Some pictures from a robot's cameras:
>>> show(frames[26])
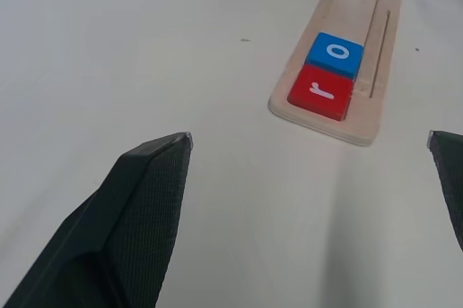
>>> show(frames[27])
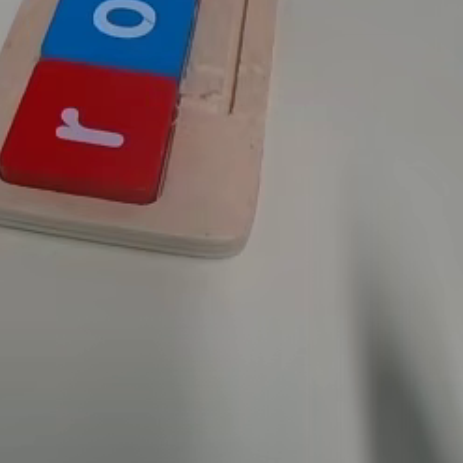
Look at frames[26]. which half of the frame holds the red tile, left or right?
right
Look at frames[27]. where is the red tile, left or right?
left
